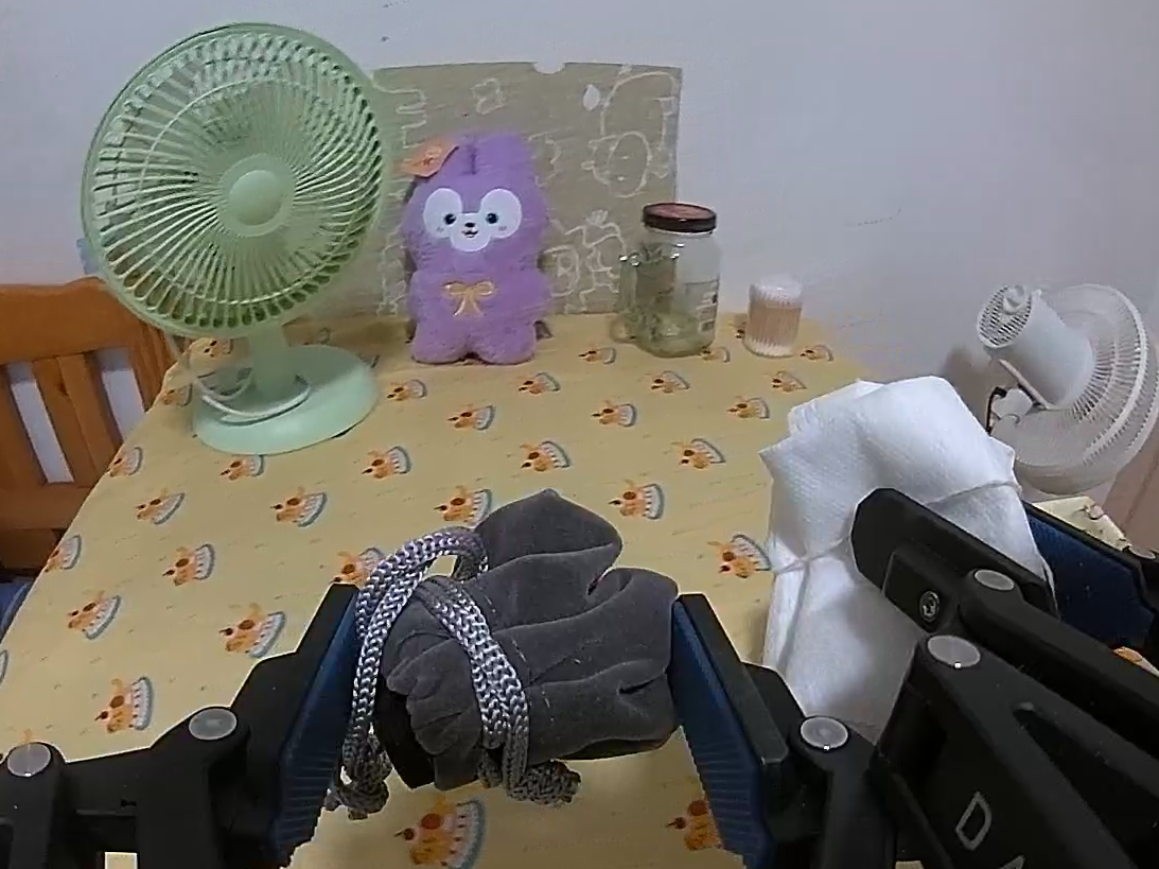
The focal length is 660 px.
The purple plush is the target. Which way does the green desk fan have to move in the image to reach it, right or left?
right

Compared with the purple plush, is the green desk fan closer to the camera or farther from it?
closer

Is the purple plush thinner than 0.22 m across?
Yes

